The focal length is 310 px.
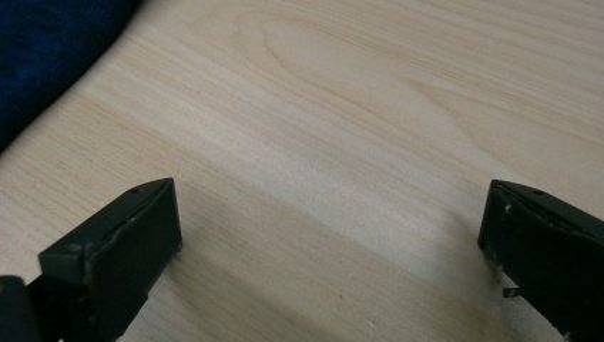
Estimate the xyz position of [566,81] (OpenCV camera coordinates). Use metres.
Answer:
(0.109, -0.036, 0.126)

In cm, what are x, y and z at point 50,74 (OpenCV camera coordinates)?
(-9.9, -3.8, 12.1)

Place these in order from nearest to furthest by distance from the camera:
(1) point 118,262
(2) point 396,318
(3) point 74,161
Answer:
(1) point 118,262
(2) point 396,318
(3) point 74,161

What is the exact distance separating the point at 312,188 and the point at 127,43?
0.108 meters

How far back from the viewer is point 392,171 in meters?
0.109

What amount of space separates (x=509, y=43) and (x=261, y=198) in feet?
0.422

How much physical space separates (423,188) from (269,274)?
0.191 ft

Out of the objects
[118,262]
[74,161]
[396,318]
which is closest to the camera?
[118,262]

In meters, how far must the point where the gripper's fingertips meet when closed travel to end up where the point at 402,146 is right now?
0.032

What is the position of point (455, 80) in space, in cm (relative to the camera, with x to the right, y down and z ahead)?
(6.3, -3.7, 12.7)

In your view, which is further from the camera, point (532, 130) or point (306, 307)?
point (532, 130)

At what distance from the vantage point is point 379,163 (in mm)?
110

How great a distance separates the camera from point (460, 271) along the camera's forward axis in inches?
3.68

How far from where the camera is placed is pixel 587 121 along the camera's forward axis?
11.7cm

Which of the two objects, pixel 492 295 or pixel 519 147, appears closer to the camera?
pixel 492 295

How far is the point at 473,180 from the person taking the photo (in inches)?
4.21

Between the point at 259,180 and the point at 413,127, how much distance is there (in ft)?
0.199

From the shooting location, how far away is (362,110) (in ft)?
0.394

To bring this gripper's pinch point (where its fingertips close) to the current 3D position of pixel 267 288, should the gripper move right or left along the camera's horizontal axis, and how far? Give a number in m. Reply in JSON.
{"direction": "left", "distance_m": 0.019}

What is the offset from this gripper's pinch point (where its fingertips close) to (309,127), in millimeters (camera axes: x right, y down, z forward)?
(-6, -23, 4)

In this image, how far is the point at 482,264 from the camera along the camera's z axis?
9.4 centimetres

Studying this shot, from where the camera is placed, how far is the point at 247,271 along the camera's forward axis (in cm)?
9.4

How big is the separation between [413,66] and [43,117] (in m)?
0.150

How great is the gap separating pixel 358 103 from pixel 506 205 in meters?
0.065

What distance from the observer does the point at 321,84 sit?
12.6cm

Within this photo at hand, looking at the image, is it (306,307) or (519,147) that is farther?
(519,147)

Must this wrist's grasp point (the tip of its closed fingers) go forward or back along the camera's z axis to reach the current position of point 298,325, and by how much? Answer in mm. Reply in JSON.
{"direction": "back", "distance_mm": 25}
